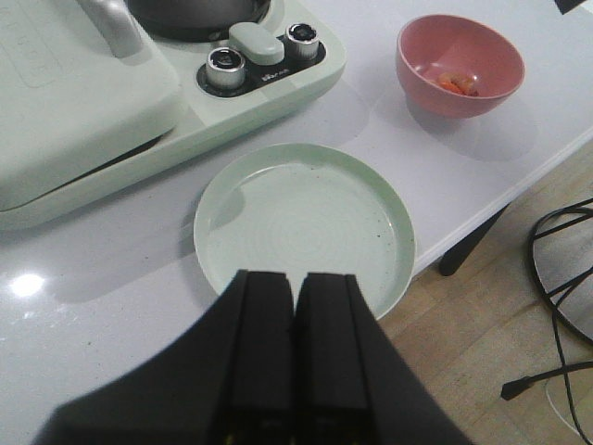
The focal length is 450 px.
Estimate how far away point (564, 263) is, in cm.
136.0
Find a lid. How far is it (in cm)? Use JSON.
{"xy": [89, 93], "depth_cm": 32.1}
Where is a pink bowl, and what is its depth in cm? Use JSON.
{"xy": [435, 44], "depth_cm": 52.2}
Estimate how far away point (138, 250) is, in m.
0.372
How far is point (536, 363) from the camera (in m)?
1.191
